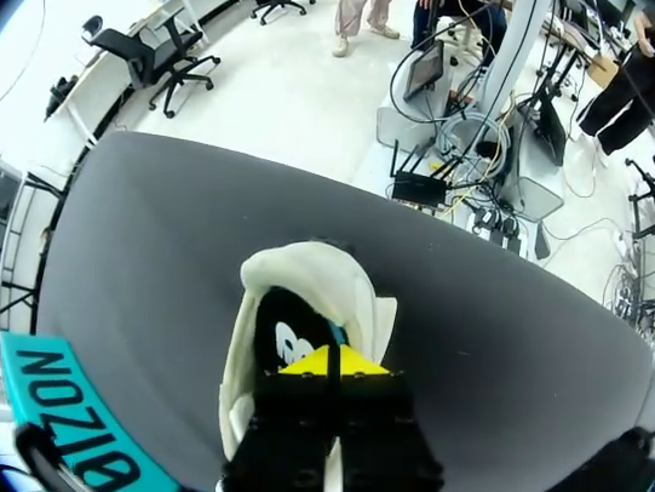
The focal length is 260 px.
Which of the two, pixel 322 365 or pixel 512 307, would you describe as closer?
pixel 322 365

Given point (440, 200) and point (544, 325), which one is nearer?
point (544, 325)

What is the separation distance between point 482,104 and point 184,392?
3.501 feet

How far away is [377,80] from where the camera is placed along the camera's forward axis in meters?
1.26

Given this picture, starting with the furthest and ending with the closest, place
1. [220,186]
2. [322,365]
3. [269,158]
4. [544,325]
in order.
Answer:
[269,158] > [220,186] > [544,325] > [322,365]

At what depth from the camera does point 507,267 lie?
190mm

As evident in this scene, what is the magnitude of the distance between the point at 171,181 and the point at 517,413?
463mm

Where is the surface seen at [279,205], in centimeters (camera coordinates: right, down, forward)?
(-4.6, -3.9, 23.7)

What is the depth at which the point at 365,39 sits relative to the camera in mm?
1441

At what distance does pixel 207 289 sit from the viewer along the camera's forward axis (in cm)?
22.4

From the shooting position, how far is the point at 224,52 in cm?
162.5

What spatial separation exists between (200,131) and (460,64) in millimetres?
1775

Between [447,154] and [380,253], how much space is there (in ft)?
2.91

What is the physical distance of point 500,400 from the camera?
158mm

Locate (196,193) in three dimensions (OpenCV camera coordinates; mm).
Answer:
(-148, -61, 258)

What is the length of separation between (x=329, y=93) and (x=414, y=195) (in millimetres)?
833

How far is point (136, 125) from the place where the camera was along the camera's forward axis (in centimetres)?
154.4

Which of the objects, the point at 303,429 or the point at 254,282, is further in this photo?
the point at 254,282

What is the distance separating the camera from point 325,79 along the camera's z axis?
132.1 centimetres

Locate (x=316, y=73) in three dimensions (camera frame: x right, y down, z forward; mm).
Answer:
(-71, -1095, 1351)

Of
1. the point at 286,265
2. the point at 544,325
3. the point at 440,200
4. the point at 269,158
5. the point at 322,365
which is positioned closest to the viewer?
the point at 322,365

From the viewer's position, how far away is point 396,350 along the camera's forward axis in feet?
0.61

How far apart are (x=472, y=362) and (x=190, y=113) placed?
1946 mm
